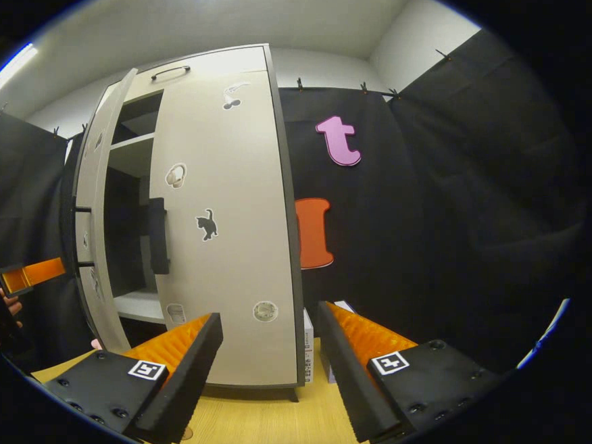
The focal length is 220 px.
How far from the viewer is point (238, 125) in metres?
0.355

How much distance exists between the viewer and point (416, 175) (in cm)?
93.0

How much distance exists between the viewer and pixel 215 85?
363 mm

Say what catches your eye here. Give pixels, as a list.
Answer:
- wooden table (248,423)

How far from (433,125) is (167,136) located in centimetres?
107.6

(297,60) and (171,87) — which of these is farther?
(297,60)

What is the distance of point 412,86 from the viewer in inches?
32.39

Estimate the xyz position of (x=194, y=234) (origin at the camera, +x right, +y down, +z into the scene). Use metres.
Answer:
(-0.166, 0.025, 0.329)

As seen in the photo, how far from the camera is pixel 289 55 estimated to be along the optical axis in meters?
1.372

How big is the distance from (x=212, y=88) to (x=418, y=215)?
99.8cm

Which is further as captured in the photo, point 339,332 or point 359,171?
point 359,171

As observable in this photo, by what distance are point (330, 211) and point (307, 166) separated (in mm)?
232

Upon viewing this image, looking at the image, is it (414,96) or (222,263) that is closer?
(222,263)

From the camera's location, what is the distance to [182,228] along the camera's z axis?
32.8 centimetres

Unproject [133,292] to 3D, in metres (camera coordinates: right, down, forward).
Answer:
(-0.510, 0.268, 0.515)

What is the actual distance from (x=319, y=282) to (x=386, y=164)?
0.672 metres

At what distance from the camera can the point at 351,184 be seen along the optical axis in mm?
892

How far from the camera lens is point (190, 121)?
1.140ft
